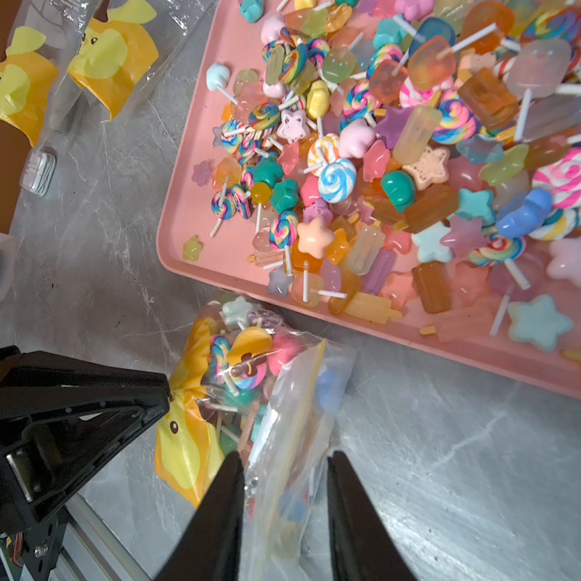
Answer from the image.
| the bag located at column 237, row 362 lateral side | left |
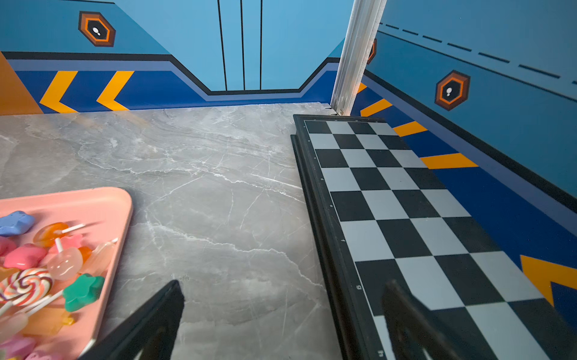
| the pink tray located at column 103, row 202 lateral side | left |
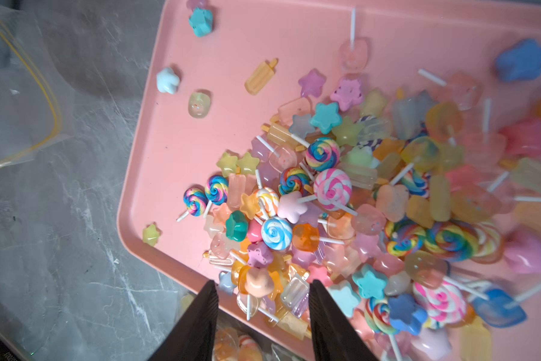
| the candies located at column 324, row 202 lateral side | right |
